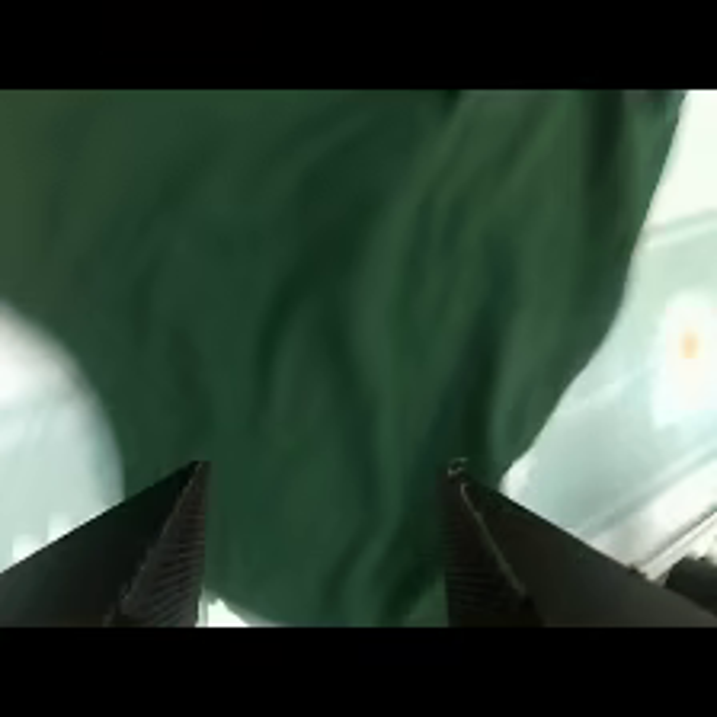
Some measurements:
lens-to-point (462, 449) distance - 54.5 centimetres.
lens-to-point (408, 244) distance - 49.1 centimetres.
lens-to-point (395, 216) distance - 47.6 centimetres.
